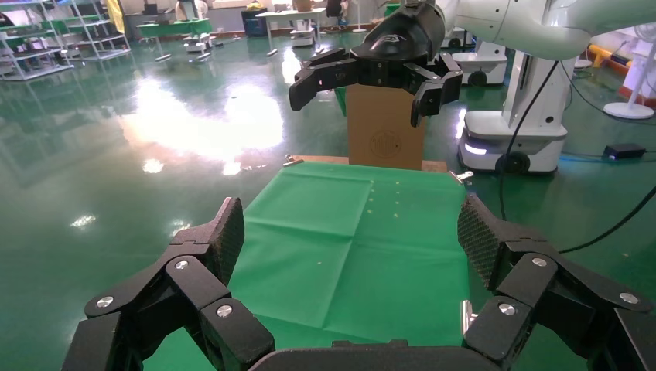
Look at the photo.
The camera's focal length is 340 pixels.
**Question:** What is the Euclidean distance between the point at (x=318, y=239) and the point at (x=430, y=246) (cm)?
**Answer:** 24.6 centimetres

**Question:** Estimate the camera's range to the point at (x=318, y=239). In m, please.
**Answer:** 0.748 metres

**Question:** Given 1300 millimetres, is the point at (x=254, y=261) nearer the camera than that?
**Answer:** yes

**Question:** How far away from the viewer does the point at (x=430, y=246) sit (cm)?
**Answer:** 73.6 centimetres

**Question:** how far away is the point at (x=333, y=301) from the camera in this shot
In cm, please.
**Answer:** 61.2 centimetres

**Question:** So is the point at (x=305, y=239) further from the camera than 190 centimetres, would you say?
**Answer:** no

